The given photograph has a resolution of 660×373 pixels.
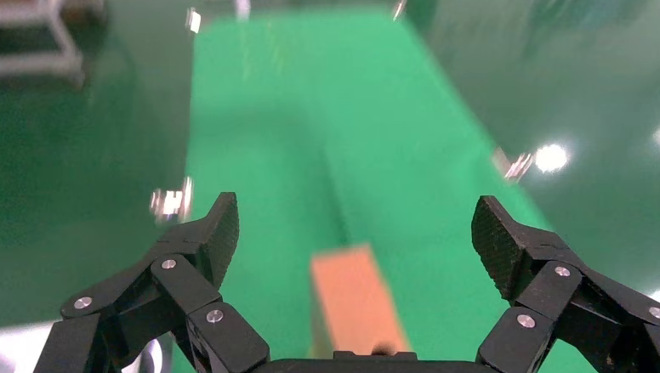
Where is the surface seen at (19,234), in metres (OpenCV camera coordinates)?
(-0.997, 0.155, 1.192)

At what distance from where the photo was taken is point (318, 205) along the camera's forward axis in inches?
24.75

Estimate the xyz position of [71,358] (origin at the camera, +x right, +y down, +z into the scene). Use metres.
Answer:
(-0.051, 0.034, 0.073)

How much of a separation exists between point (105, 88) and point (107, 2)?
80.8 centimetres

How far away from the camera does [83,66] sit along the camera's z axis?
1731mm

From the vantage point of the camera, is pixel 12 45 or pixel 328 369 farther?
pixel 12 45

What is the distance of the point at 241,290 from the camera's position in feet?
1.782

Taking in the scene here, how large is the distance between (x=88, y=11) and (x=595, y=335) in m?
2.589

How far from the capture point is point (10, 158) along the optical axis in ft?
4.584

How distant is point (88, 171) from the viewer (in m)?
1.343

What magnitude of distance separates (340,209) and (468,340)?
269mm

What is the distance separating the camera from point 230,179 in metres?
0.672

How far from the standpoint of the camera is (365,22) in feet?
3.145

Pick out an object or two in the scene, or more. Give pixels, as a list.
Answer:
- box [352,302]

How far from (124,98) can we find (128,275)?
1.738 meters

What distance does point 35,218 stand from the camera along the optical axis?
1228 mm

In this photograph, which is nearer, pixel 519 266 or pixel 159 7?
pixel 519 266

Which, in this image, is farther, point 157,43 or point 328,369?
point 157,43
